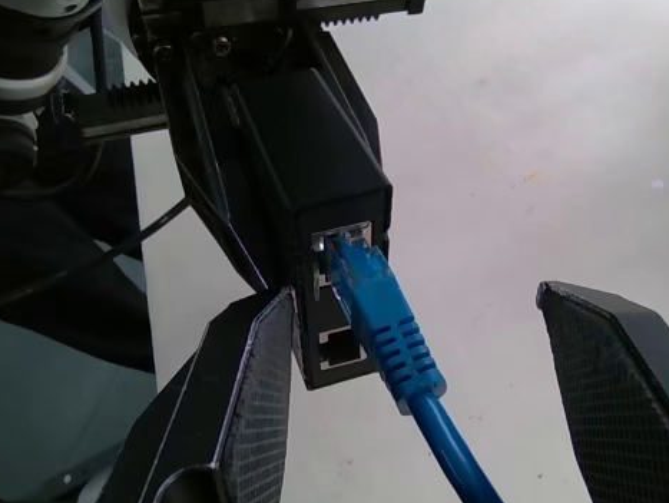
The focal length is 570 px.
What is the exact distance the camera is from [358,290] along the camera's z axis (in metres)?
0.101

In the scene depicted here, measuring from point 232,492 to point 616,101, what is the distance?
326 millimetres

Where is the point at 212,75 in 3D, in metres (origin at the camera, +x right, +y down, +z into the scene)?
(-0.028, -0.041, 0.135)

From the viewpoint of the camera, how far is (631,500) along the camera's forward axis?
0.068 metres

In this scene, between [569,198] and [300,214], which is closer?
[300,214]

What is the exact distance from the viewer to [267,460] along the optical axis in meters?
0.075

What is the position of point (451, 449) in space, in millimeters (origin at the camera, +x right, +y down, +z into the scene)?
(17, 29, 81)

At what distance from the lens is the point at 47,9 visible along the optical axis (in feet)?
0.681

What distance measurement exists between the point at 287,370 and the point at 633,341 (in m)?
0.056

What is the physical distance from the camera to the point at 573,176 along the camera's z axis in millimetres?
294

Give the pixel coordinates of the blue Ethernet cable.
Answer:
[394,331]

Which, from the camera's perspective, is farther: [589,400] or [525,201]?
[525,201]

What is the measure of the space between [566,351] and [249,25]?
0.330ft

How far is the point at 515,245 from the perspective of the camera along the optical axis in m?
0.281

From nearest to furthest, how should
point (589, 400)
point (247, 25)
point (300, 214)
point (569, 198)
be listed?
point (589, 400) < point (300, 214) < point (247, 25) < point (569, 198)

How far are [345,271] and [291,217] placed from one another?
1.4cm

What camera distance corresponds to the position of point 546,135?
1.028 feet

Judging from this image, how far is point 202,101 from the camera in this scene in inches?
5.09
